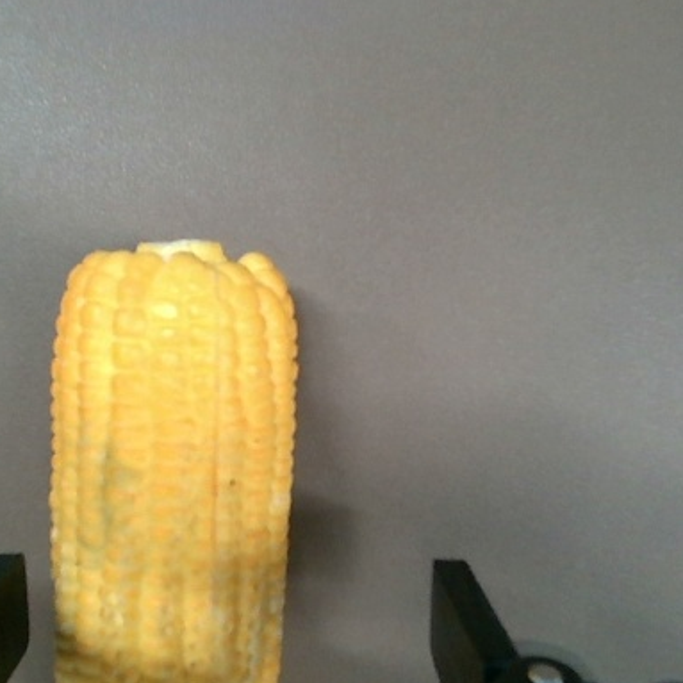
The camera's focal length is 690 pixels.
The separation between the fingertips and the corn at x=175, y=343 measures 6.5 centimeters.
